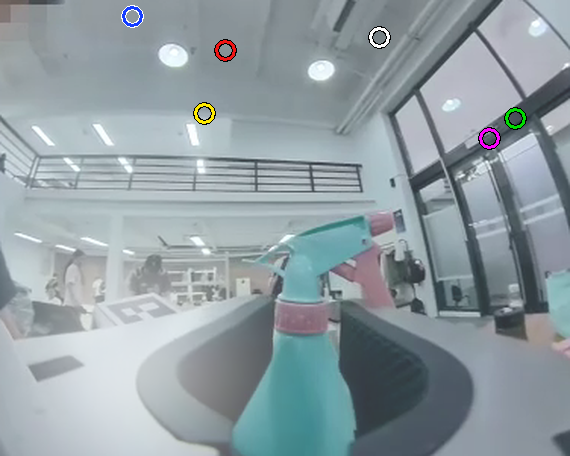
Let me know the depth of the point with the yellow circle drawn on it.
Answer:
359 centimeters from the camera.
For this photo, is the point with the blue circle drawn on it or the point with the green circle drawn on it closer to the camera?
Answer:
Going with the point with the green circle drawn on it.
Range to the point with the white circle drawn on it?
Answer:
That's 289 centimeters.
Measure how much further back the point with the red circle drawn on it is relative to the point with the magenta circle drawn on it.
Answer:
By about 105 centimeters.
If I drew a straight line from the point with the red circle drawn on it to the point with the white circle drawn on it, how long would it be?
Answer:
Roughly 272 centimeters in a straight line.
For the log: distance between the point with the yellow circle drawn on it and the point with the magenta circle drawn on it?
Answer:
Somewhere around 439 centimeters.
